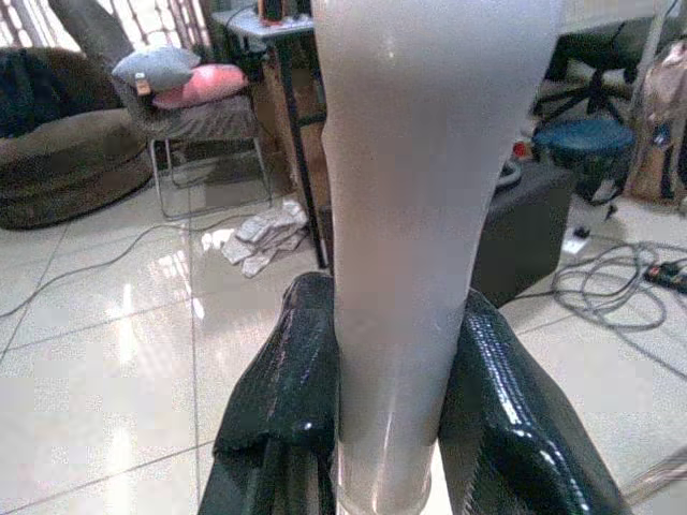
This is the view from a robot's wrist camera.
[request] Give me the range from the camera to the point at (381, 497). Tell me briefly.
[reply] Looks like 91 millimeters.
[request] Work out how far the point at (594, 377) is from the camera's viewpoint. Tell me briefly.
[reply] That's 904 millimeters.
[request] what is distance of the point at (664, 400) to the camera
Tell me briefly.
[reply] The point at (664, 400) sits about 844 millimeters away.
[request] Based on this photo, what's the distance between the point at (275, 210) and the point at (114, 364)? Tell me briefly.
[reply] ~672 millimeters
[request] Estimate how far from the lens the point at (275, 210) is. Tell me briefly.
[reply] 1490 millimeters or so.
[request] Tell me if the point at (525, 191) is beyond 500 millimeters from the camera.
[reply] yes
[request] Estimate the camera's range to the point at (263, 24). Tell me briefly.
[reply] Roughly 1122 millimeters from the viewpoint.
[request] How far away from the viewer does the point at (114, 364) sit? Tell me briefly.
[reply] Somewhere near 1104 millimeters.
